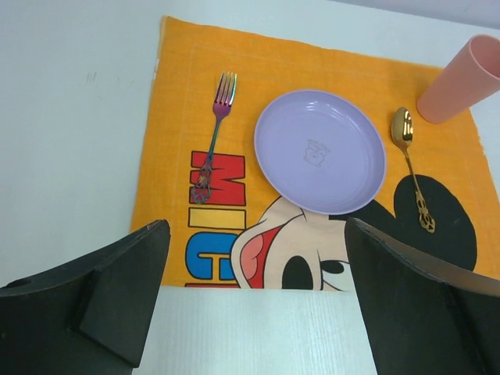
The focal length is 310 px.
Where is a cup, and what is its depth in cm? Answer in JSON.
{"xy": [469, 78], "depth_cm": 44.0}
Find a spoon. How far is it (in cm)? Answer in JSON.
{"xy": [401, 128], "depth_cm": 48.6}
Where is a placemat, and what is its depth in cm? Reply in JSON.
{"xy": [247, 238], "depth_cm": 39.0}
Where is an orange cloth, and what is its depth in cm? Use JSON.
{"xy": [271, 66], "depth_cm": 50.2}
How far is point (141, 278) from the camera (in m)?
0.114
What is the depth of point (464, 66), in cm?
43.7
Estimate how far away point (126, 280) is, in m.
0.102
